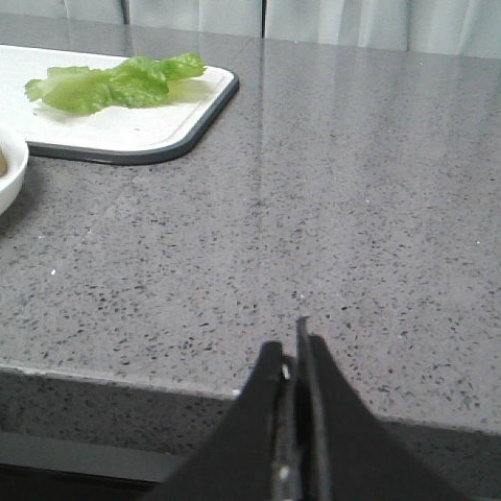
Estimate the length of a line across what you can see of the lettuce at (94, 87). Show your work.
Real span ≈ 14.2 cm
Opposite edges: (28, 96), (202, 73)
Span in pixels = √((202 − 28)² + (96 − 73)²) = 176 px
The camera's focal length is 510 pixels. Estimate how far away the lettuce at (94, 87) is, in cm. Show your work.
Depth = focal length × real span ÷ span in pixels = 510 × 14.2 ÷ 176 = 41.1 cm
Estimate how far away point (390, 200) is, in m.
0.323
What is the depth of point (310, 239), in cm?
27.8
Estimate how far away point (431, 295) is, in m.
0.242
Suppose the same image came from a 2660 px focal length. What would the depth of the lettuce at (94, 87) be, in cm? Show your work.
Depth = focal length × real span ÷ span in pixels = 2660 × 14.2 ÷ 176 = 214.6 cm
